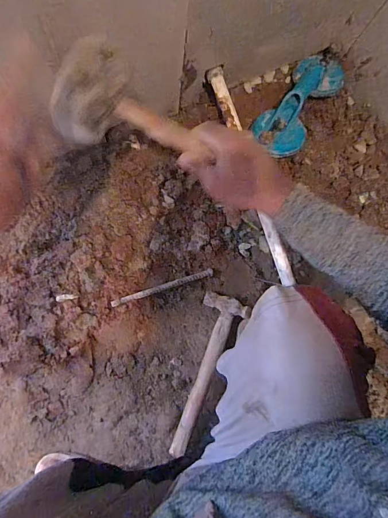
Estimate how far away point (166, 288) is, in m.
0.70
